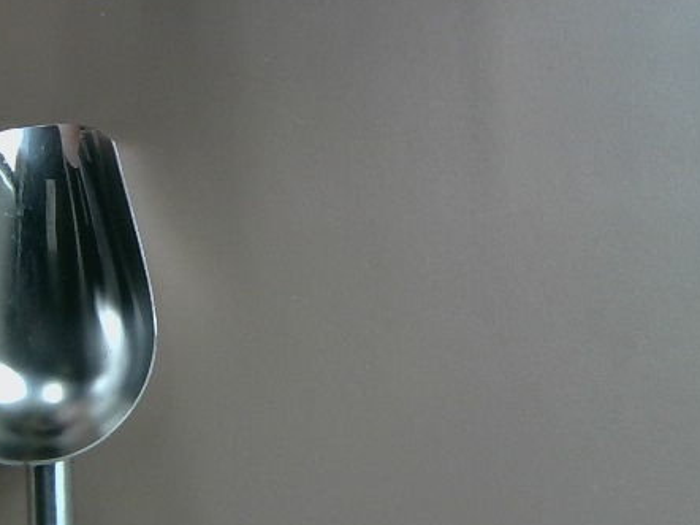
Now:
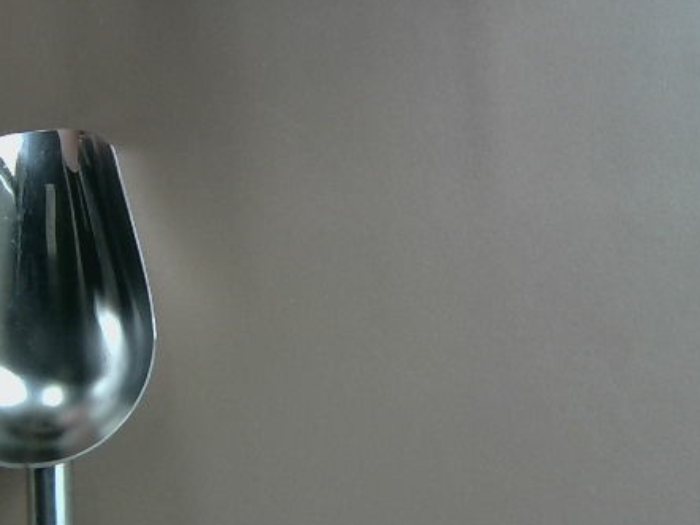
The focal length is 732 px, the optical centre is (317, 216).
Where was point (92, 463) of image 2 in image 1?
[93, 461]
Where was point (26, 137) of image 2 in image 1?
[26, 132]
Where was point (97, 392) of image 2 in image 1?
[98, 389]
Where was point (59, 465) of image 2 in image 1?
[59, 463]
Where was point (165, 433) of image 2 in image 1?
[166, 431]
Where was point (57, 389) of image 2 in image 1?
[58, 386]
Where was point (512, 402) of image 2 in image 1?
[515, 400]
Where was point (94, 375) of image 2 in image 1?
[94, 371]
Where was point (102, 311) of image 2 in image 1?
[102, 308]
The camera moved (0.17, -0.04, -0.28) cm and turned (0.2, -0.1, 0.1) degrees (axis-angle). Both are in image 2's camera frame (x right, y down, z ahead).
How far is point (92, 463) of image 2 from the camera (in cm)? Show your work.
Match in image 1: (93, 461)
Lens distortion: small
With the camera's turn undone = (93, 461) rotated by (-0.2, 0.1, -0.1) degrees = (95, 464)
Shift in x = 95 - 92 = 3 px, too small to triangulate
Depth: about 35.2 cm
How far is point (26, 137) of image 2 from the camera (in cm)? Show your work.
Match in image 1: (26, 132)
Lens distortion: small
With the camera's turn undone = (26, 132) rotated by (-0.2, 0.1, -0.1) degrees = (27, 135)
Shift in y = 135 - 137 = -2 px, too small to triangulate
Depth: about 33.8 cm
